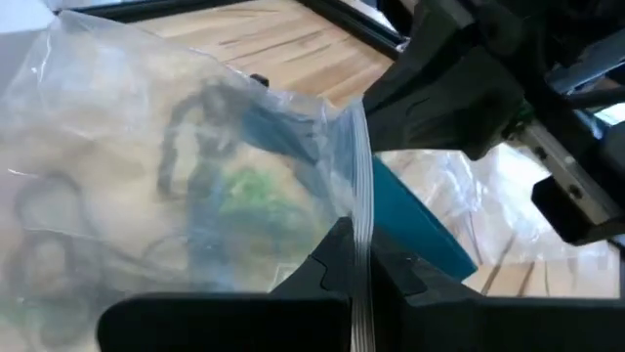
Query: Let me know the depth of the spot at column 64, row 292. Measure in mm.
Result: 234 millimetres
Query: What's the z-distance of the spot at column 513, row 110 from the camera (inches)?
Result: 5.5 inches
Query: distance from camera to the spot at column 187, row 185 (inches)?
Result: 12.4 inches
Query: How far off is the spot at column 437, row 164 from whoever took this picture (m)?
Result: 0.442 metres
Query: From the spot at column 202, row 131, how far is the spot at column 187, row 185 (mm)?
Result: 71 millimetres
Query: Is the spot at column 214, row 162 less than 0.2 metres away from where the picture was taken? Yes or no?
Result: no
